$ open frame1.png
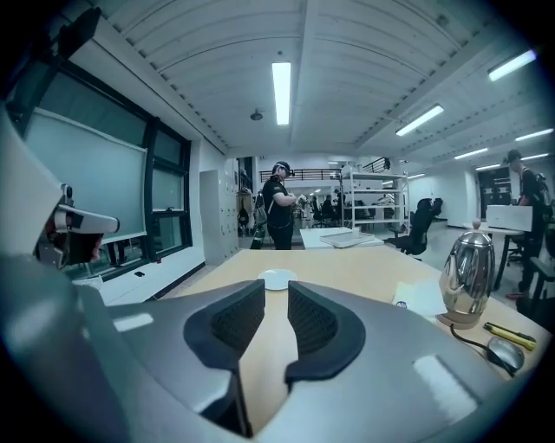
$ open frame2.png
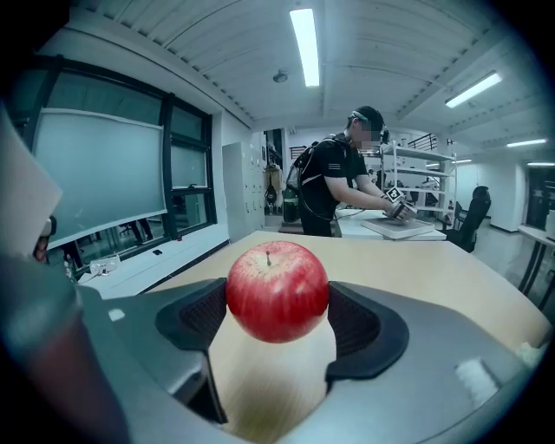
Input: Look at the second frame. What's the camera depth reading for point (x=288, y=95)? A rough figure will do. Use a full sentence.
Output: The image puts point (x=288, y=95) at a depth of 2.0 metres.
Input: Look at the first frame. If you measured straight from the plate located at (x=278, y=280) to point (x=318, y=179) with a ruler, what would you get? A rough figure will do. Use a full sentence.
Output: The plate located at (x=278, y=280) and point (x=318, y=179) are 6.2 metres apart.
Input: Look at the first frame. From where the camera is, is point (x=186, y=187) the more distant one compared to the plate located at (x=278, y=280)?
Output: yes
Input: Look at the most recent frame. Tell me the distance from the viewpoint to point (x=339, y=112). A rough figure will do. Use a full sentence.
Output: Measured from the camera, point (x=339, y=112) is 2.4 metres away.
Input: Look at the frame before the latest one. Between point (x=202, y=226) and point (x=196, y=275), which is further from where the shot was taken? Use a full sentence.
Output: Between point (x=196, y=275) and point (x=202, y=226), the more distant from the lens is point (x=202, y=226).
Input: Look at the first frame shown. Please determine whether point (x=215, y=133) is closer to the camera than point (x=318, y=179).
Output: yes
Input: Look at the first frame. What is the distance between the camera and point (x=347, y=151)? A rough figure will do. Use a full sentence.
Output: As far as I can tell, point (x=347, y=151) is 3.2 metres from the camera.
